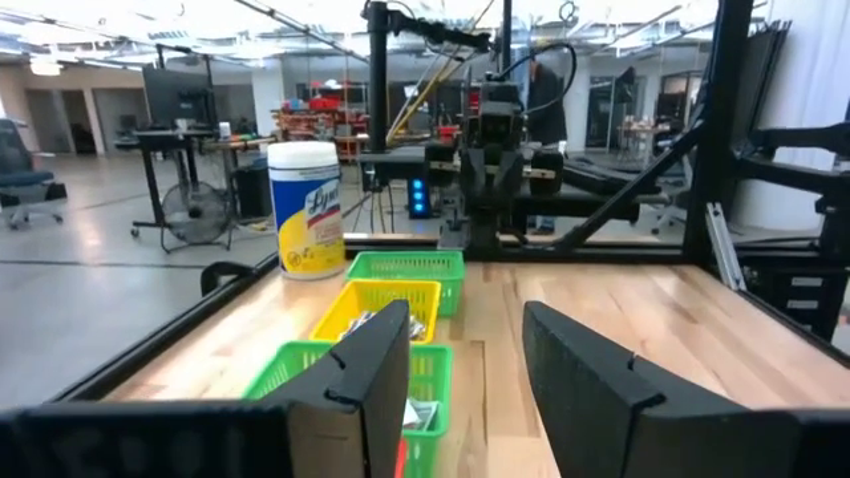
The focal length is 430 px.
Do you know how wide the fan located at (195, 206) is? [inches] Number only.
21.6

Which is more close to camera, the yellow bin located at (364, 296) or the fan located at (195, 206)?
yellow bin

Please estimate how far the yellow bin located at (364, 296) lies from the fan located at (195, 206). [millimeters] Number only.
3584

